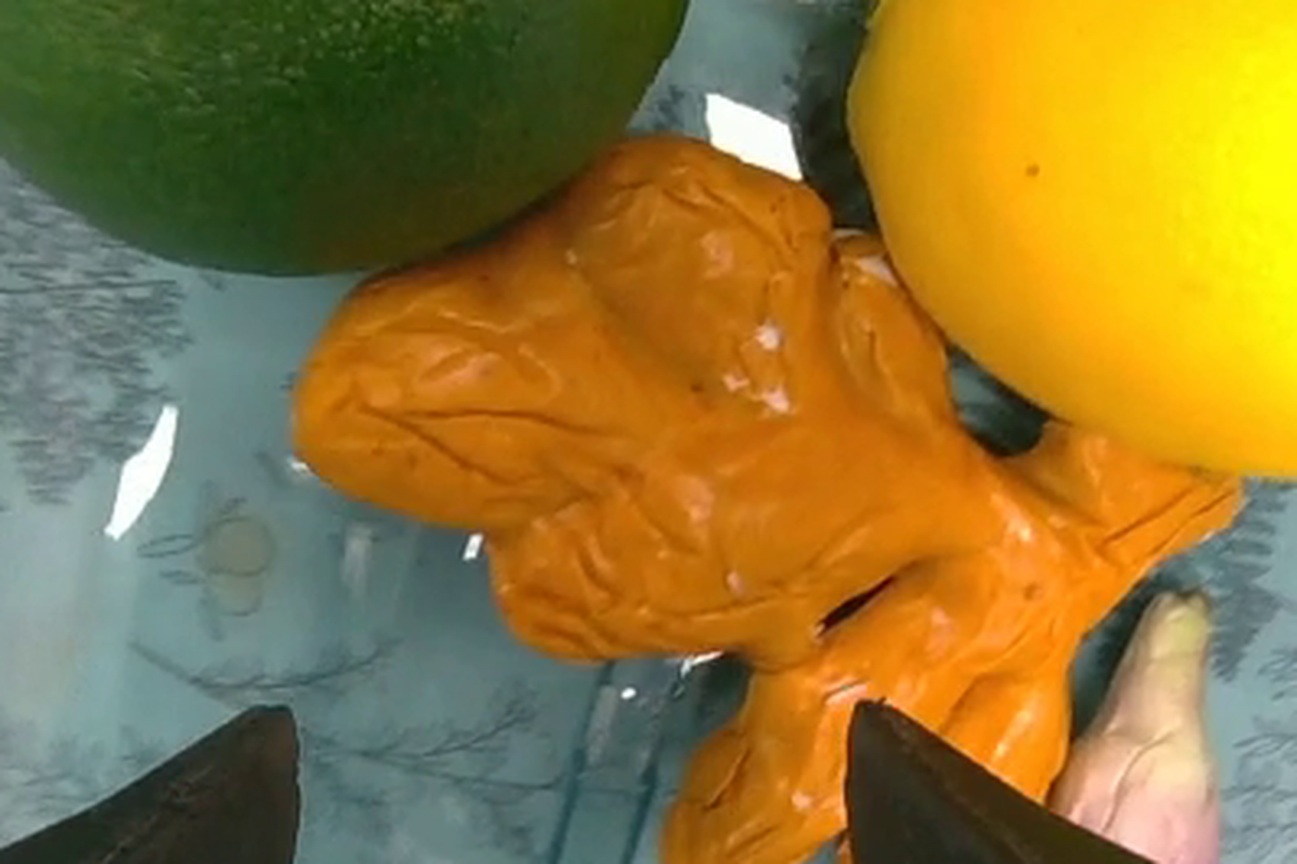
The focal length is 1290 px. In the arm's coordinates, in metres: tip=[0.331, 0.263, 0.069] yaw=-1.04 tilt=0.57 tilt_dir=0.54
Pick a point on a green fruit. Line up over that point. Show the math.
Green fruit: at (288, 17)
Where the gripper would land: (572, 669)
Gap right in the picture ≈ -0.026 m
Gap up in the picture ≈ 0.077 m
Picture right, in the arm's axes = (cos(yaw), sin(yaw)) = (cos(-1.04), sin(-1.04)) = (0.506, -0.862)
Picture up, in the arm's axes = (-sin(yaw), cos(yaw)) = (0.862, 0.506)
Move = gap right * picture right + gap up * picture up = -0.026 * (0.506, -0.862) + 0.077 * (0.862, 0.506) = (0.053, 0.061) m
Target = tip + move = (0.331, 0.263) + (0.053, 0.061) = (0.384, 0.324) m
Length of the move = sqrt(0.053^2 + 0.061^2) = 0.081 m
Lined up already (within 0.02 m)? 0.081 >= 0.02, so no
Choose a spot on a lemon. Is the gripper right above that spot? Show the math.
Lemon: at (1236, 122)
Where the gripper would land: (572, 669)
Gap right in the picture ≈ 0.066 m
Gap up in the picture ≈ 0.067 m
Picture right, in the arm's axes = (cos(yaw), sin(yaw)) = (cos(-1.04), sin(-1.04)) = (0.506, -0.862)
Picture up, in the arm's axes = (-sin(yaw), cos(yaw)) = (0.862, 0.506)
Move = gap right * picture right + gap up * picture up = 0.066 * (0.506, -0.862) + 0.067 * (0.862, 0.506) = (0.091, -0.023) m
Target = tip + move = (0.331, 0.263) + (0.091, -0.023) = (0.422, 0.240) m
Length of the move = sqrt(0.091^2 + (-0.023)^2) = 0.094 m
Lined up (within 0.02 m)? 0.094 >= 0.02, so no
